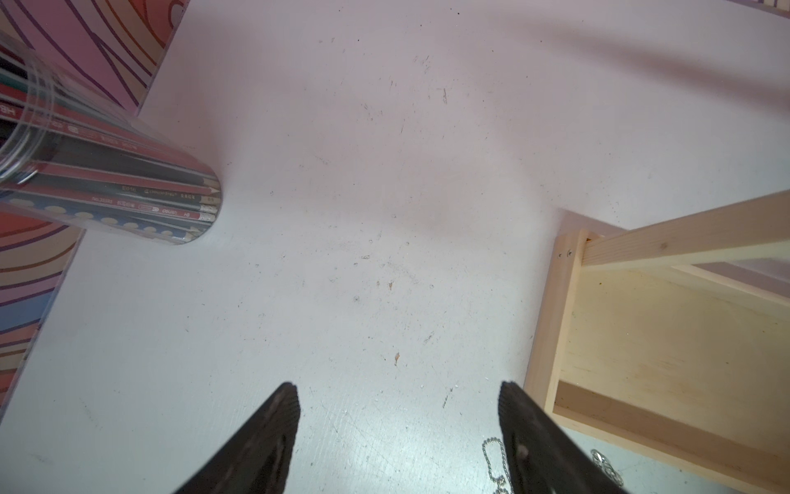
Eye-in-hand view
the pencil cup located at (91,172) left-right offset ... 0.185 meters left
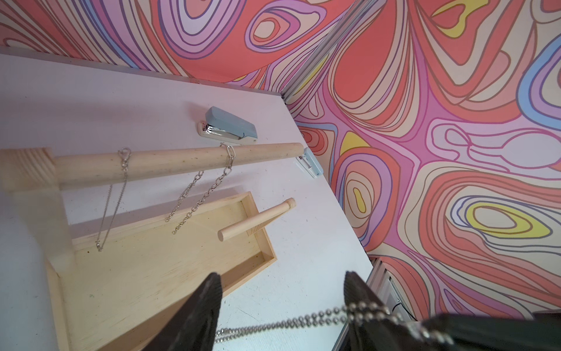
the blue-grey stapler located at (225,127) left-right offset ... 0.135 meters left
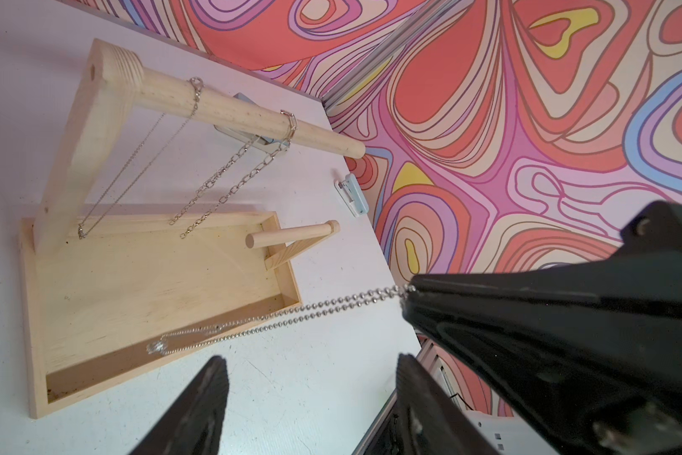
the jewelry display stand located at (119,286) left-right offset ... 0.204 meters left
